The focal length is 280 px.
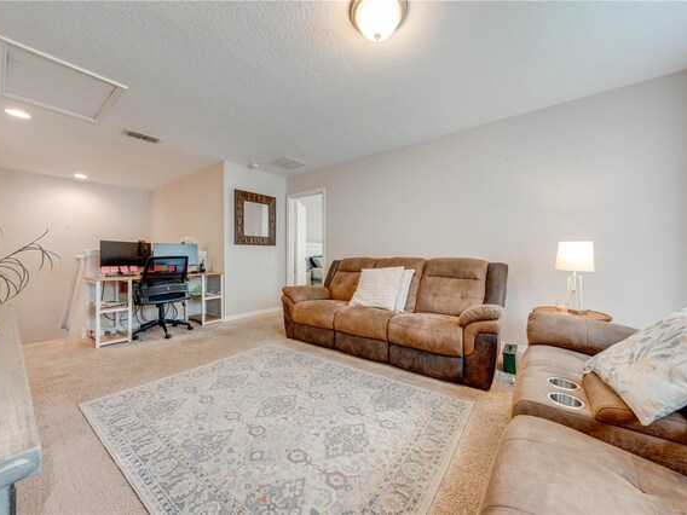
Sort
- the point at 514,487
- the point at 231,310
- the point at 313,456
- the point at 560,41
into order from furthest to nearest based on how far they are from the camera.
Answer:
the point at 231,310, the point at 560,41, the point at 313,456, the point at 514,487

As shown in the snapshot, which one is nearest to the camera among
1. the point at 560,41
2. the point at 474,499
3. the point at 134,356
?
the point at 474,499

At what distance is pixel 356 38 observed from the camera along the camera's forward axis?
5.94 feet

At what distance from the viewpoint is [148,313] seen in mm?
4071

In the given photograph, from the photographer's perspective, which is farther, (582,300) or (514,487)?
(582,300)

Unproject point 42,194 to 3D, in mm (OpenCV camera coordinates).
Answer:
(-5082, -1080, 4962)

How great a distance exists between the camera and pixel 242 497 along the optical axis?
1170mm

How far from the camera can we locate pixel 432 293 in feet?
9.39

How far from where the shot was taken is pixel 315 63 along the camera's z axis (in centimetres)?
206

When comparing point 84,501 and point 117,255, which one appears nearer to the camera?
point 84,501

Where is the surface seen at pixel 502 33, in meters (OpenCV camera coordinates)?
(1.02, -1.43, 1.74)

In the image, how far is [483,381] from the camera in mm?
2028

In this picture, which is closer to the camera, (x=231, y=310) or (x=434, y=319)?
(x=434, y=319)

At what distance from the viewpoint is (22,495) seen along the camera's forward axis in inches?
47.0

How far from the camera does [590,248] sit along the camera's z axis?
200cm

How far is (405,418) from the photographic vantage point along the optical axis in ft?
5.52

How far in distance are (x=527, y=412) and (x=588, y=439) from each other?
18 cm

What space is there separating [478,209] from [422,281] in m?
0.98

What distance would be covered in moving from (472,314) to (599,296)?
4.17 feet

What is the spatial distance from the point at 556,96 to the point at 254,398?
11.4ft

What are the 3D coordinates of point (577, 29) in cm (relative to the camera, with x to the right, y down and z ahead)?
(147, -143, 170)

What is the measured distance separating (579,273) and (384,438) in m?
2.28

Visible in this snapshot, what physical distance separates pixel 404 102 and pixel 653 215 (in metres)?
2.24
